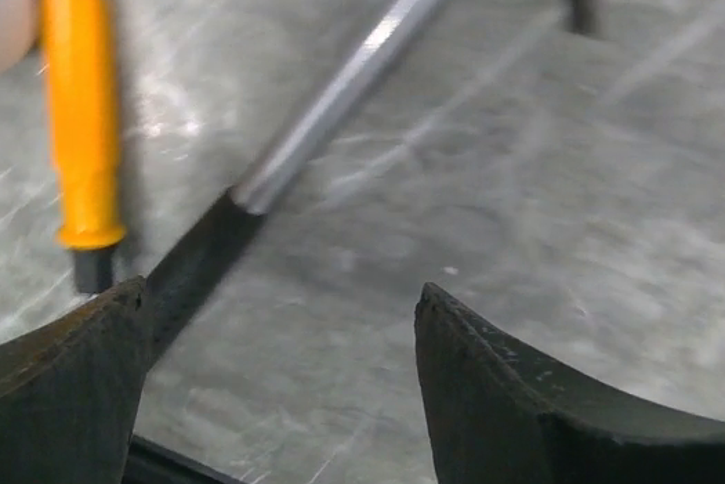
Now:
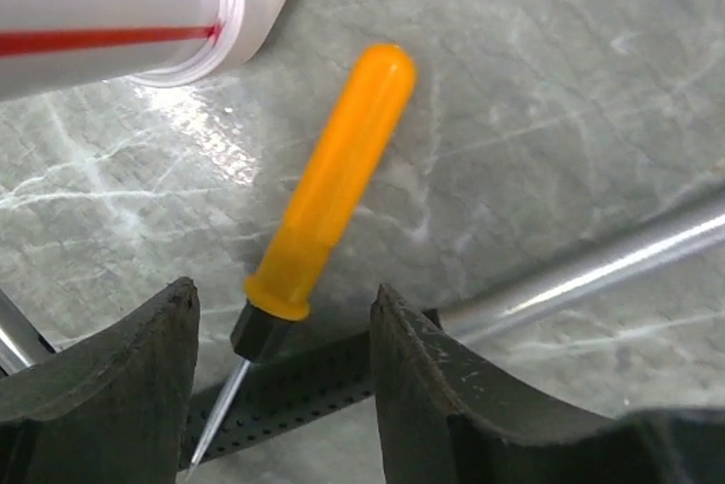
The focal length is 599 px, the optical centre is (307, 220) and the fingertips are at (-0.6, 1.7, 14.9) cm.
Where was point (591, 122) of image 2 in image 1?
out of view
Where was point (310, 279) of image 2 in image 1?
[103, 206]
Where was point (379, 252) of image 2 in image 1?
[169, 159]
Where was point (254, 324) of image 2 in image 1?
[83, 263]
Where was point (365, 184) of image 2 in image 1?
[107, 106]
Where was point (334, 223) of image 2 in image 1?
[93, 148]
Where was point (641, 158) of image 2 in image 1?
out of view
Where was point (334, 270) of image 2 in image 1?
[144, 191]
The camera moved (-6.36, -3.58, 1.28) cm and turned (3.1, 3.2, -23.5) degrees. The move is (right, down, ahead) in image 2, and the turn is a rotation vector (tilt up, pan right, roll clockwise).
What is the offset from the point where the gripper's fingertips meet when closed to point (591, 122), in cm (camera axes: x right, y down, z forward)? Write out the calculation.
Same point in image 1: out of view, so can't triangulate
Estimated depth ≈ 15.3 cm
Right of the camera = (x − centre x) × depth ÷ focal length = (591 − 307) × 15.3 ÷ 599 = 7.3 cm
Down from the camera = (y − centre y) × depth ÷ focal length = (122 − 220) × 15.3 ÷ 599 = -2.5 cm
Offset = (right, down, depth) − fingertips = (7.3, -2.5, 15.3) − (-0.6, 1.7, 14.9) = (7.9, -4.2, 0.4) cm
Would closing now pinch that exact spot? no
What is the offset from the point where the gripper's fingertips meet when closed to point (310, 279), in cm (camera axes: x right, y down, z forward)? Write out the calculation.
Same point in image 1: (103, 206)
Lens distortion: small
Without the rotation = (103, 206) rotated by (-3.1, -3.2, 23.5) degrees = (83, 149)
Disparity in x = 83 − 310 = -227 px
Pixels from centre = 83 − 307 = -224 px
Depth = (focal length × move right − pixels from centre × move ahead) ÷ disparity = (599 × (-6.36) − (-224) × 1.28) ÷ (-227) = (-3809.64 − (-286.72)) ÷ (-227) = -3522.92 ÷ (-227) = 15.5 cm
Right of the camera = (x − centre x) × depth ÷ focal length = (310 − 307) × 15.5 ÷ 599 = 0.1 cm
Down from the camera = (y − centre y) × depth ÷ focal length = (279 − 220) × 15.5 ÷ 599 = 1.5 cm
Offset = (right, down, depth) − fingertips = (0.1, 1.5, 15.5) − (-0.6, 1.7, 14.9) = (0.7, -0.2, 0.6) cm
Would closing now pinch that exact spot? maybe
